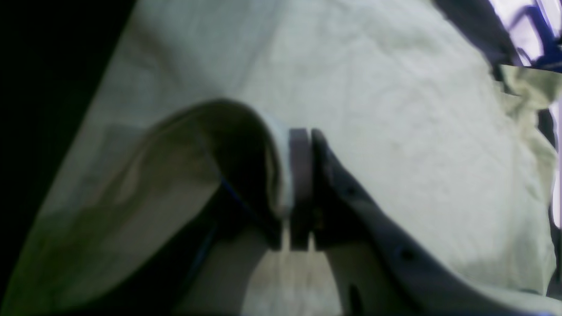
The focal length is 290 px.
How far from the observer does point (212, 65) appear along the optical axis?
0.476ft

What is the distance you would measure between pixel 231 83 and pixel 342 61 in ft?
0.296

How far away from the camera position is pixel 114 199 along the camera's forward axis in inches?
4.25

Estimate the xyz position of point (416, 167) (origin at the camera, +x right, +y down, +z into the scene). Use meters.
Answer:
(0.116, 0.008, 0.241)

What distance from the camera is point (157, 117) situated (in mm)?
124

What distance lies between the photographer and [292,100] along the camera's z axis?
0.560ft

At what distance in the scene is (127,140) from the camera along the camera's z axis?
117mm

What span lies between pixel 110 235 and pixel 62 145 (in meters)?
0.038

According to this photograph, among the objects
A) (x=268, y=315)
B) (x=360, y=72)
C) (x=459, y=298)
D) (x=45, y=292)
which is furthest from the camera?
(x=360, y=72)

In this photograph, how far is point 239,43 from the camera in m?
0.155

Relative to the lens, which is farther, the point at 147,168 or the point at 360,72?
the point at 360,72

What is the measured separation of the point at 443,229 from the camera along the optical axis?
0.255m

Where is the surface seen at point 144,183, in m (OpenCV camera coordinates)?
(-0.053, 0.010, 0.114)

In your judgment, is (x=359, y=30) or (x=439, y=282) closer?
(x=439, y=282)

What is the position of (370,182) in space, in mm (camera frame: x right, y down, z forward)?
(65, 18, 205)

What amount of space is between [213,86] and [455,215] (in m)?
0.257

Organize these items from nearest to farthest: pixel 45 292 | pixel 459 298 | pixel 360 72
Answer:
pixel 459 298, pixel 45 292, pixel 360 72

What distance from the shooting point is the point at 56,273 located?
10.4 cm

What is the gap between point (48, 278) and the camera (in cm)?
10.3

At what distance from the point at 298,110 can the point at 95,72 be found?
10.1cm

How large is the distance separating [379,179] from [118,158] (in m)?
0.169

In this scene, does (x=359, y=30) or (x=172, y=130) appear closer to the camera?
(x=172, y=130)

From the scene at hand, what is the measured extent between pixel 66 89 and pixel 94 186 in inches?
1.50
